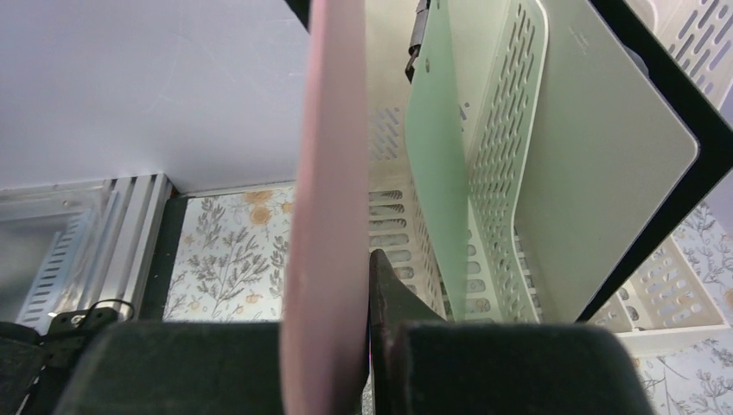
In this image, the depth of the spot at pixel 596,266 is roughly 0.252 m.
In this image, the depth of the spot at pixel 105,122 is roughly 0.476 m.
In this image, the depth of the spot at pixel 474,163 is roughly 0.471 m.
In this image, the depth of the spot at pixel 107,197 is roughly 0.536 m.
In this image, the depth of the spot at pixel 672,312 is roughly 0.371 m.
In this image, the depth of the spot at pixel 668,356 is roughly 0.389 m.
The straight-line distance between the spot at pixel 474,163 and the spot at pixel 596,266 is 0.240 m.
